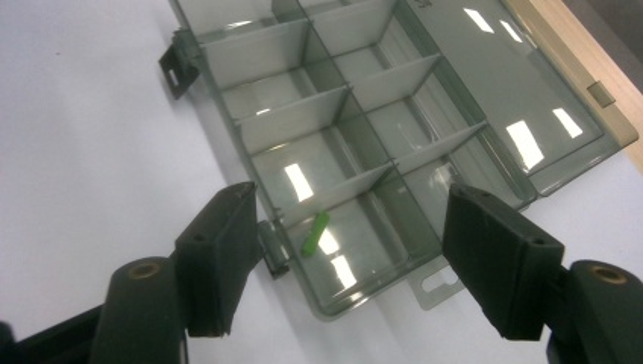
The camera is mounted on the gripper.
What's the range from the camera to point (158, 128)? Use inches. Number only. 8
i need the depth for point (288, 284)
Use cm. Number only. 18
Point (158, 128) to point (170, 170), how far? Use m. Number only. 0.03
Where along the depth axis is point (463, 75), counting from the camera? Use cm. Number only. 24
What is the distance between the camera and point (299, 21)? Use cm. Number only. 18
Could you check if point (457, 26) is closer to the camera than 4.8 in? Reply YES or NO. NO.
